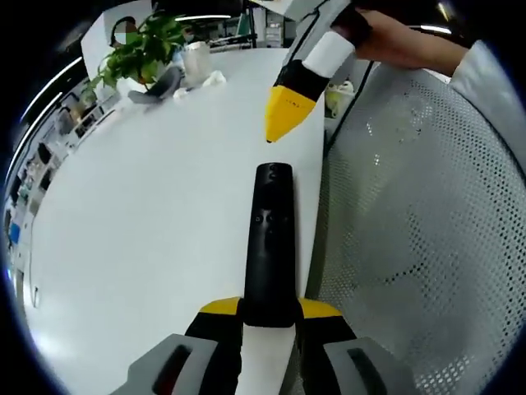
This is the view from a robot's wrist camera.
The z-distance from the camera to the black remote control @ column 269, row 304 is 10.2 cm.
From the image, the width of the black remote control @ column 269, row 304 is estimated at 3.3 cm.
